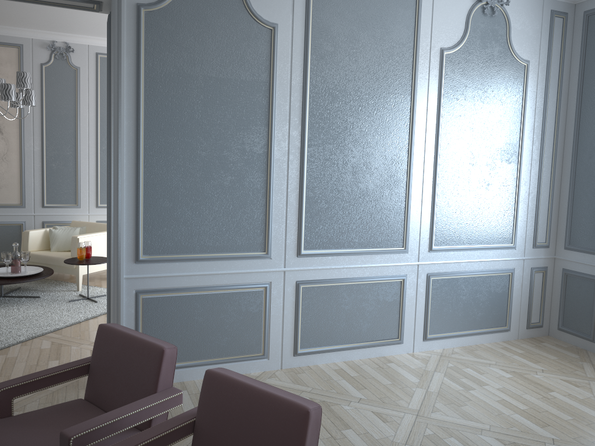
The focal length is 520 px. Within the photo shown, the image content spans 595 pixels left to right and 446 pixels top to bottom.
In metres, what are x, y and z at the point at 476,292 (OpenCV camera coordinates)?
(1.36, 0.60, 3.93)

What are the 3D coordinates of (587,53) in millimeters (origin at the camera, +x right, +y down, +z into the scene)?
(2213, -1227, 3928)

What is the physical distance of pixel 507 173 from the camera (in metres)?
3.93

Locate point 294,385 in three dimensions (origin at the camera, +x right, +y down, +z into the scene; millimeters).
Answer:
(-19, 1041, 3120)

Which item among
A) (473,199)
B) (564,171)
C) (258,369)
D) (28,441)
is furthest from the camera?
(564,171)

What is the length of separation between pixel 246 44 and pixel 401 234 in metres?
1.65

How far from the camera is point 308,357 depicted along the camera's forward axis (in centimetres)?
344

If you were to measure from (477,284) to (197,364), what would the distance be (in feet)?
7.10

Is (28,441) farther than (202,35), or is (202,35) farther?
(202,35)

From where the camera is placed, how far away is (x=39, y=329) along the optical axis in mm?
3955

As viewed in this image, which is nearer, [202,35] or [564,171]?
[202,35]

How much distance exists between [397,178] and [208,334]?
163 centimetres

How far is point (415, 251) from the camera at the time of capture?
3.68 m

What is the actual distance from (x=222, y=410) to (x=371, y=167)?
217 centimetres

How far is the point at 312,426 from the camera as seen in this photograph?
150cm

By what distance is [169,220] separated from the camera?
118 inches

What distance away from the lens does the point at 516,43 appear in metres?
3.84

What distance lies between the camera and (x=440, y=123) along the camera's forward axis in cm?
364

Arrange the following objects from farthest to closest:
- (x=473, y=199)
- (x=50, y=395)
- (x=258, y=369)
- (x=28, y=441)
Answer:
(x=473, y=199), (x=258, y=369), (x=50, y=395), (x=28, y=441)

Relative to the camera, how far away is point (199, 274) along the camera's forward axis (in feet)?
10.1

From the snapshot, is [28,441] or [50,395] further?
[50,395]

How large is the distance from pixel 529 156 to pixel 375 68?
1.50m

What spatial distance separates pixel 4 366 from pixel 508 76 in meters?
4.00
